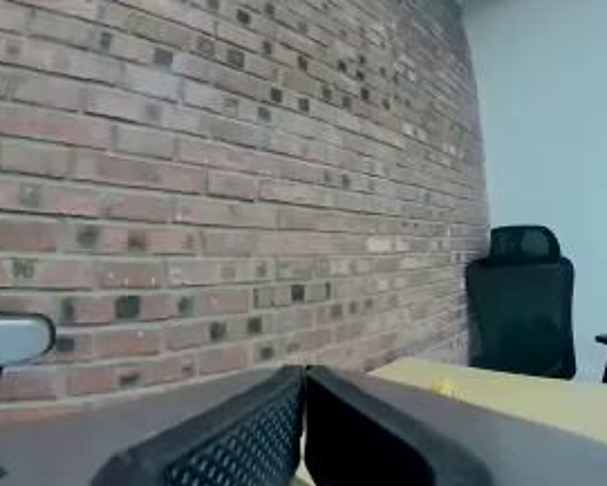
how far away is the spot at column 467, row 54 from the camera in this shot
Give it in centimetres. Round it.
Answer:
164
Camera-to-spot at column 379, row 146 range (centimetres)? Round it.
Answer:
102
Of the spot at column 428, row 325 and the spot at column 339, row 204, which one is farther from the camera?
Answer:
spot at column 428, row 325
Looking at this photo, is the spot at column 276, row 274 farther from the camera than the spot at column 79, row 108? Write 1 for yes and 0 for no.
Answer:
1
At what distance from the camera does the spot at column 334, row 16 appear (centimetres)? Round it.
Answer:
90
